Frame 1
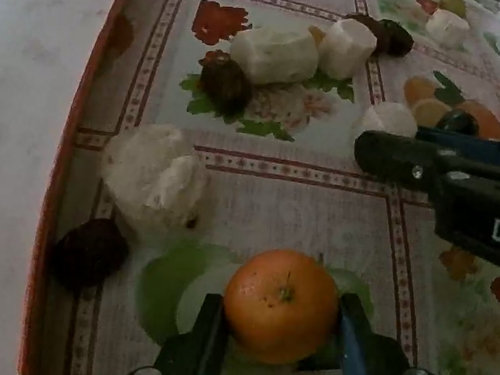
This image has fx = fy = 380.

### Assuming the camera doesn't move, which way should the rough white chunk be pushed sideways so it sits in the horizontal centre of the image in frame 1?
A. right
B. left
A. right

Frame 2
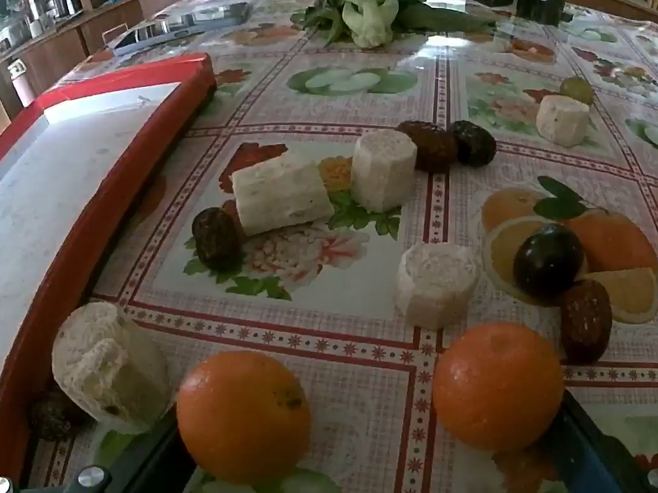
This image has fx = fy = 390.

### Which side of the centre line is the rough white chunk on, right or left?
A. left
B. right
B. right

